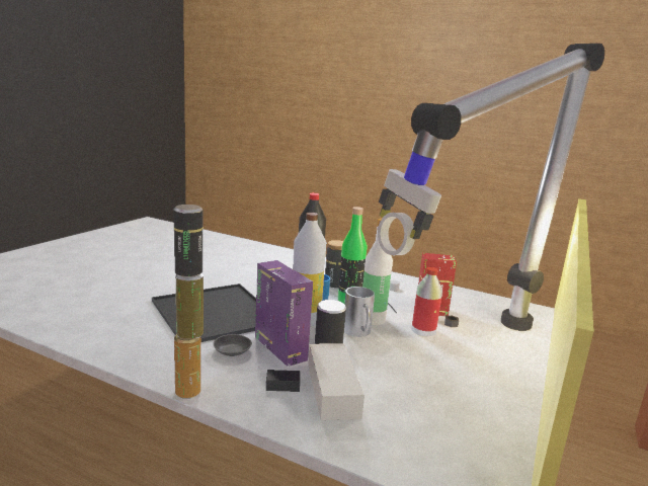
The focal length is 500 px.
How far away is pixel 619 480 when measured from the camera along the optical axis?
6.707ft

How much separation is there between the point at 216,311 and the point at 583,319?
101.4 cm

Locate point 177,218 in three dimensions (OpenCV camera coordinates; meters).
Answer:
(-0.270, -0.046, 0.920)

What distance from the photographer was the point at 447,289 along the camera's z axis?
4.877ft

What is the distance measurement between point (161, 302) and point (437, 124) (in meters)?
0.948

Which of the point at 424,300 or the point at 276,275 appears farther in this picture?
the point at 424,300

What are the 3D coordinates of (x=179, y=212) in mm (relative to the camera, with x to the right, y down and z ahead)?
(-265, -57, 915)

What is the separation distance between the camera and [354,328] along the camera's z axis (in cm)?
134.0

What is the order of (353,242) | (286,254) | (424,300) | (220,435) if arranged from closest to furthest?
(424,300)
(353,242)
(286,254)
(220,435)

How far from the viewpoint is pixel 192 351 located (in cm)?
100.3

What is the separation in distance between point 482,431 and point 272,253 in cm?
115.0

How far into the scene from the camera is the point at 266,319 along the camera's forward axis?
1237 mm

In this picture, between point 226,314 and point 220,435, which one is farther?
point 220,435

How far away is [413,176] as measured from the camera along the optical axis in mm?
1029

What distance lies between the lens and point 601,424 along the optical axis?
2.398 metres

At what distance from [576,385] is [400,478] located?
0.363 metres

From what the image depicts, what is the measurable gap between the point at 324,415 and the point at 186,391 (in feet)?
0.942

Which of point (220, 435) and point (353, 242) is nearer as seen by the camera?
point (353, 242)

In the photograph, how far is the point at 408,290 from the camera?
169.7cm

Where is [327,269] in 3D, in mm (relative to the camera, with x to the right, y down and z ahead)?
(12, 89, 1660)

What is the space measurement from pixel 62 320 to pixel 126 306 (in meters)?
0.167

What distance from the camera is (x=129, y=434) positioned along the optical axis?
2.102 metres

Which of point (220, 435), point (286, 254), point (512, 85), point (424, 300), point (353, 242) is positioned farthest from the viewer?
point (220, 435)
